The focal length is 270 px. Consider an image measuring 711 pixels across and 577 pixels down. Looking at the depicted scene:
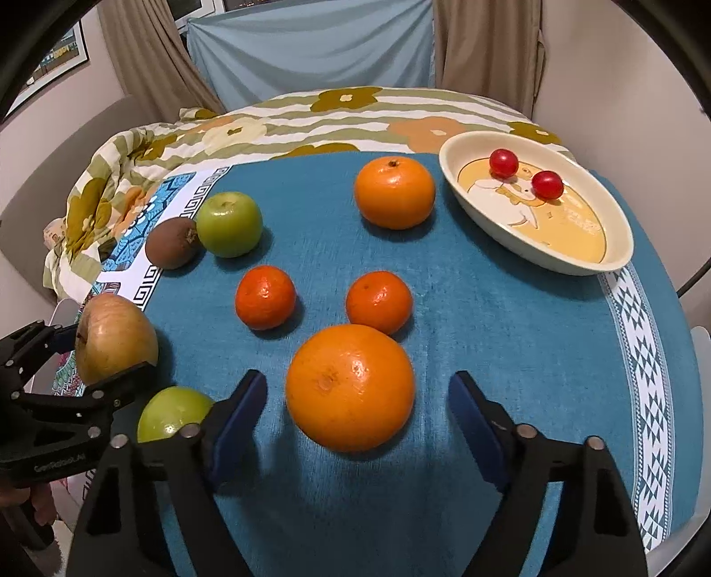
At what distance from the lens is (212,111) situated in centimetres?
112.3

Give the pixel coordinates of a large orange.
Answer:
(351, 386)

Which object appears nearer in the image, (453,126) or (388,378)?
(388,378)

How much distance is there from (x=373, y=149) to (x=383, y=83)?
93.1cm

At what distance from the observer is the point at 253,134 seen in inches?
29.82

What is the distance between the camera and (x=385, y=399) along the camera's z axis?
0.324 ft

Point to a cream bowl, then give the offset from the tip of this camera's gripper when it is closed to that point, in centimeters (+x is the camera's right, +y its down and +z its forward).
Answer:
(539, 226), offset (15.5, -10.2, 5.8)

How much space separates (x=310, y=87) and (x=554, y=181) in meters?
1.46

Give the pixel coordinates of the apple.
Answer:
(116, 346)

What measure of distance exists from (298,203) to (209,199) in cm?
8.4

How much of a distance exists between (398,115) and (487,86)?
0.75 meters

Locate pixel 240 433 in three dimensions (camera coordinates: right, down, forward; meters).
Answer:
(-0.040, 0.045, 0.080)

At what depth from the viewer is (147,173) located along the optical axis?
2.286ft

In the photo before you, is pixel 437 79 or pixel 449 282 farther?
pixel 437 79

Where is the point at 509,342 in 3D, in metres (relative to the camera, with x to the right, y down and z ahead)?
(0.092, 0.024, 0.145)

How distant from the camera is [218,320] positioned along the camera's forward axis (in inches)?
6.78

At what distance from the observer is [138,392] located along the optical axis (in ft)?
0.38

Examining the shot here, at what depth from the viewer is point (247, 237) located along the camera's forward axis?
0.18 m

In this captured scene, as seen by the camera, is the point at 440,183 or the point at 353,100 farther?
the point at 353,100

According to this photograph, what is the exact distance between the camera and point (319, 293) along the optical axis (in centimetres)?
17.6
